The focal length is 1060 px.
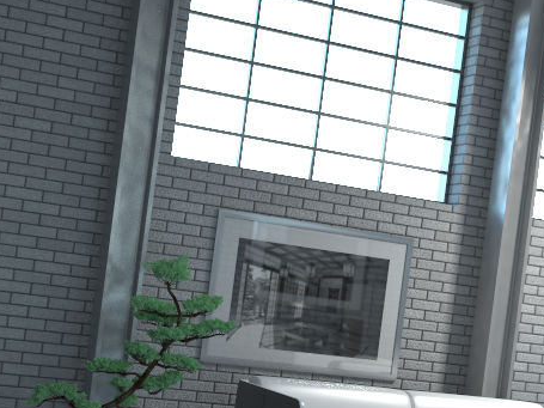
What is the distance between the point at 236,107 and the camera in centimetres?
726

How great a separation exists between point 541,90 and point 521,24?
481 mm

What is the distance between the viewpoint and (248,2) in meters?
7.32

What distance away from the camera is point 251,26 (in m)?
7.33

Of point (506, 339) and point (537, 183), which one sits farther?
point (537, 183)

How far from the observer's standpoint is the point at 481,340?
7.54 meters

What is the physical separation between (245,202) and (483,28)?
225 centimetres

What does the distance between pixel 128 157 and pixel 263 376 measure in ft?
5.17

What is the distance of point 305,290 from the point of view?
721 centimetres

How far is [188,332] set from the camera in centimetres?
550

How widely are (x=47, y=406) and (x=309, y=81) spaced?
2864mm

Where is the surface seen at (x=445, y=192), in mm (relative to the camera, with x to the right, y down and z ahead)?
(1260, -81, 7880)

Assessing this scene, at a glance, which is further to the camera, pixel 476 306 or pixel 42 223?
pixel 476 306

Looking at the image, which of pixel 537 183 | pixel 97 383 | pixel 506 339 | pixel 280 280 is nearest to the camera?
pixel 97 383

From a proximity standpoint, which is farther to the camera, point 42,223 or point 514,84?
point 514,84

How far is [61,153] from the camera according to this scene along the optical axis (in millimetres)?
6554

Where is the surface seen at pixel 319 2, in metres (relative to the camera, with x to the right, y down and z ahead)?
(0.33, -1.39, 7.53)

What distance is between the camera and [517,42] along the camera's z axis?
7.75 m

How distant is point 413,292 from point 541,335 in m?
1.16

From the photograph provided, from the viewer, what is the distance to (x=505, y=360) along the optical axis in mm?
7602

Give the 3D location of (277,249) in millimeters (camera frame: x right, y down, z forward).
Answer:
(38, 306, 7130)

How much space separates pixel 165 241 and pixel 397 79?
217 centimetres

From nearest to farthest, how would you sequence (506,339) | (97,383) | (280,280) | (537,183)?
(97,383) → (280,280) → (506,339) → (537,183)
